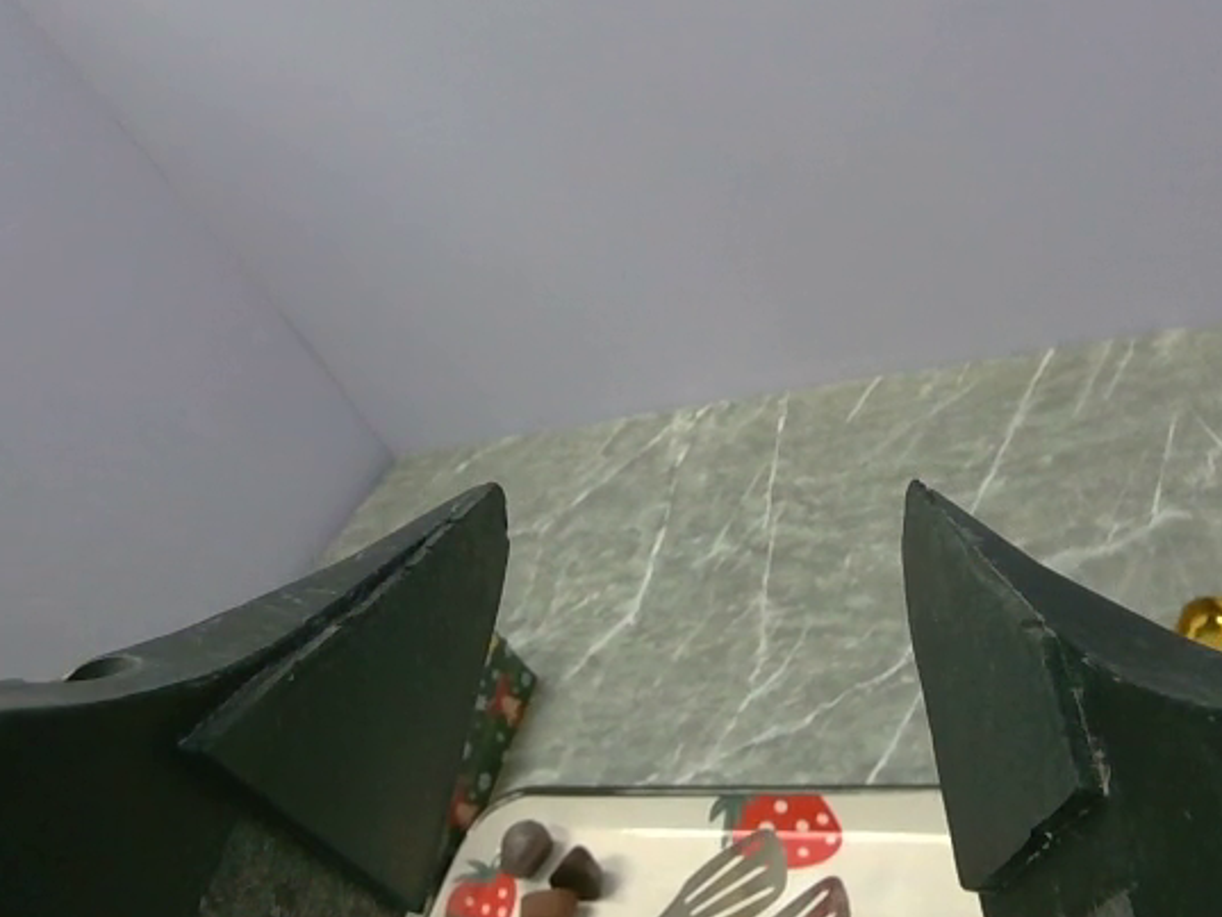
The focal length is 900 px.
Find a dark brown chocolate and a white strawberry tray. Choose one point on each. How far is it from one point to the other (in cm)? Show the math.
Dark brown chocolate: at (549, 911), depth ≈ 49.6 cm
White strawberry tray: at (874, 838), depth ≈ 46.9 cm
Gap across the image ≈ 18.6 cm
Depth gap = 49.6 − 46.9 = 2.7 cm
Total distance = √(gap across the image² + depth gap²) = √(18.6² + 2.7²) = 18.8 cm
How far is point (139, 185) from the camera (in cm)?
90.1
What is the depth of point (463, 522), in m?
0.124
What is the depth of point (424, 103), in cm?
77.9
